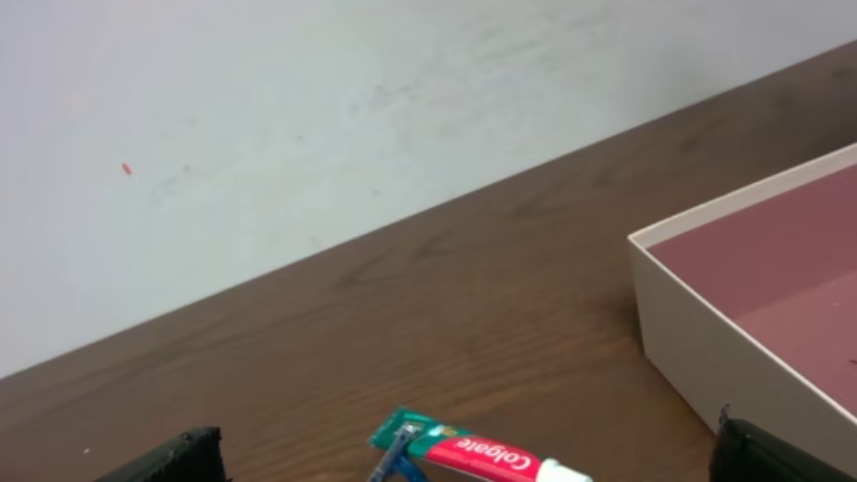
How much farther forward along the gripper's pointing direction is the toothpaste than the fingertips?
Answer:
approx. 14.8 cm
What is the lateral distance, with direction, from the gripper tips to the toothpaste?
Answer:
0.7 cm to the left
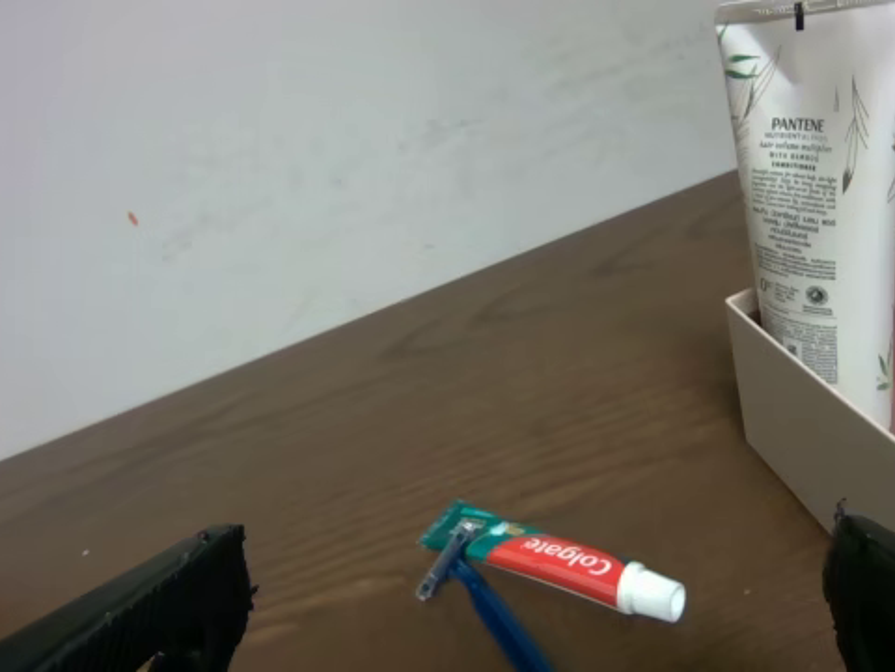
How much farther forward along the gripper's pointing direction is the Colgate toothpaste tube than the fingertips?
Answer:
approx. 14.8 cm
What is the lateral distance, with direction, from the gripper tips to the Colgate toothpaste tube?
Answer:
0.7 cm to the left
